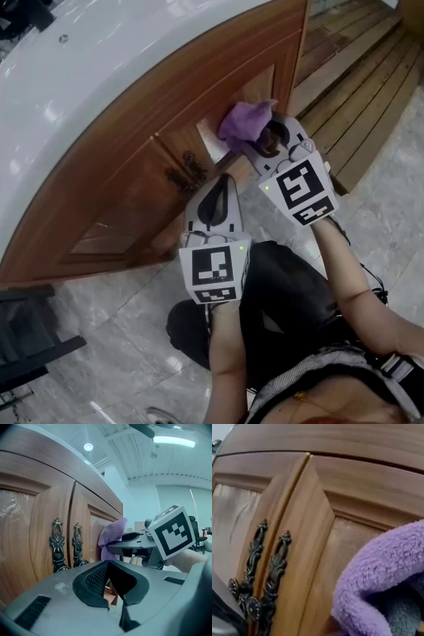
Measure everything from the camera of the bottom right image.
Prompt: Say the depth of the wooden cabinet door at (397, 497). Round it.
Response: 10 cm

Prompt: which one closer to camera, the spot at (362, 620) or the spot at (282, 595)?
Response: The spot at (362, 620)

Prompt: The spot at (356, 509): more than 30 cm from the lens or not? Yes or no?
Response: No

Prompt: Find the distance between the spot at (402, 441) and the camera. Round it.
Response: 11 cm

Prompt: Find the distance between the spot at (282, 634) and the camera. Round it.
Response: 13 cm

